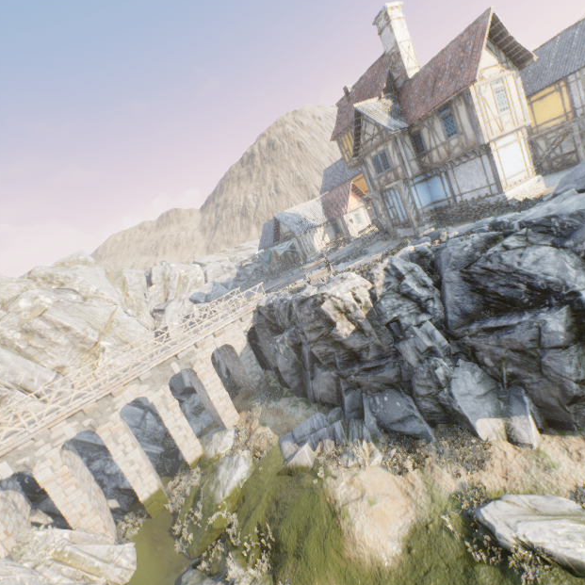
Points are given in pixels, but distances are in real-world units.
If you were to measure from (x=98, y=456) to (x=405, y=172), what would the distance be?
96.4 ft

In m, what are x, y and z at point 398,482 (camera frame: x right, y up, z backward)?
(4.48, -8.09, -12.79)

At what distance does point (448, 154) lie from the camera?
18.4m

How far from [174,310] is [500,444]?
1317 inches

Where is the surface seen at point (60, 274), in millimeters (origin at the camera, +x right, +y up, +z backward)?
(-26261, 2022, -34356)

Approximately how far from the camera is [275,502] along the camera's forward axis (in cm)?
1433

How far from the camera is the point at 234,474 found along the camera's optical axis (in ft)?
53.4

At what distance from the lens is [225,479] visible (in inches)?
641

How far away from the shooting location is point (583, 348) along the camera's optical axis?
1165 centimetres

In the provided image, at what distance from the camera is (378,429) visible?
1559 centimetres

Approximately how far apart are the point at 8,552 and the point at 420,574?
1863 cm

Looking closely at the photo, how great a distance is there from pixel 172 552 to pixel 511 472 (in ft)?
53.1

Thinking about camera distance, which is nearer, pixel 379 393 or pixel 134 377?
pixel 379 393

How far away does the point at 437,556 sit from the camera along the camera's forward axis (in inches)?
402

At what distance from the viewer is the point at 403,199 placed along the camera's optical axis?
69.6 ft

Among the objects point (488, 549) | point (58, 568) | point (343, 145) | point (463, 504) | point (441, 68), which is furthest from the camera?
point (343, 145)

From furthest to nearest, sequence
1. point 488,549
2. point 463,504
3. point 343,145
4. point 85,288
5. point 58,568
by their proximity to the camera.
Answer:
point 85,288
point 343,145
point 58,568
point 463,504
point 488,549

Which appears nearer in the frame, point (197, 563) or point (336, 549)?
point (336, 549)

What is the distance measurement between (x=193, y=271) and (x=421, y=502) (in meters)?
37.6

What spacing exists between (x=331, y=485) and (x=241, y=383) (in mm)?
12420

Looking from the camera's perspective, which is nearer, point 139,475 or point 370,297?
point 370,297

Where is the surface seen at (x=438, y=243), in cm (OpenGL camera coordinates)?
(813, 273, -1673)

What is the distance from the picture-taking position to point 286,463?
15.7 m
